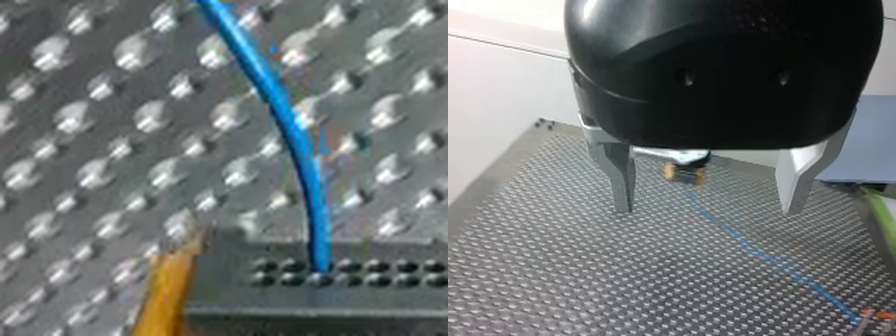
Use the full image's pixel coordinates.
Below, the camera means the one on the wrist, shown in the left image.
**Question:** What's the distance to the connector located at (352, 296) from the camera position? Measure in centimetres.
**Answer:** around 12 cm

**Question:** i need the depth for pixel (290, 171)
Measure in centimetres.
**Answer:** around 25 cm

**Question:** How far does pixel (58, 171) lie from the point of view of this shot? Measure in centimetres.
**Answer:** around 26 cm

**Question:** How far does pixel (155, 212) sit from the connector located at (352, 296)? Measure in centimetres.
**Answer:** around 16 cm

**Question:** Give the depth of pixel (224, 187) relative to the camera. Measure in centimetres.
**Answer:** around 26 cm

